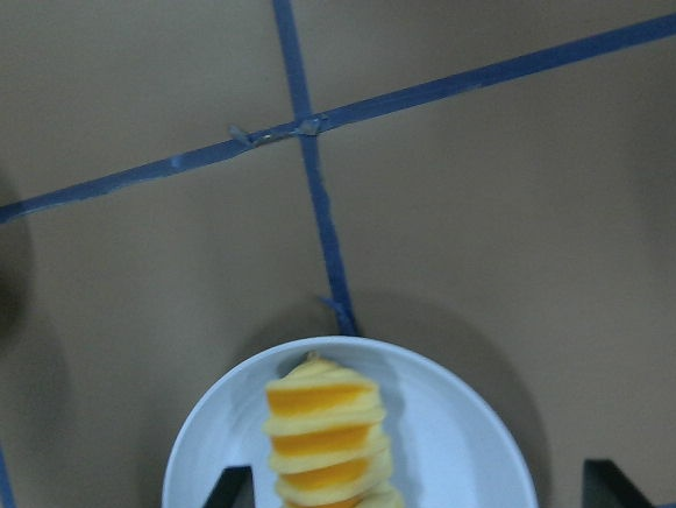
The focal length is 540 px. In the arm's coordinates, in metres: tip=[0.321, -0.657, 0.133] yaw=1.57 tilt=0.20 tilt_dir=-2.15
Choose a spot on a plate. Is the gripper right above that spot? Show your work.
Plate: pixel (461, 477)
Spot straight below the gripper: (437, 392)
Error right in the picture ≈ 0.011 m
Error up in the picture ≈ -0.049 m
Picture right, in the arm's axes = (cos(yaw), sin(yaw)) = (cos(1.57), sin(1.57)) = (0.001, 1.000)
Picture up, in the arm's axes = (-sin(yaw), cos(yaw)) = (-1.000, 0.001)
Move = error right × picture right + error up × picture up = 0.011 × (0.001, 1.000) + (-0.049) × (-1.000, 0.001) = (0.049, 0.011) m
Goal = tip + move = (0.321, -0.657) + (0.049, 0.011) = (0.370, -0.646) m
Distance to move = √(0.049² + 0.011²) = 0.050 m
Lined up (within 0.02 m)? 0.050 ≥ 0.02, so no
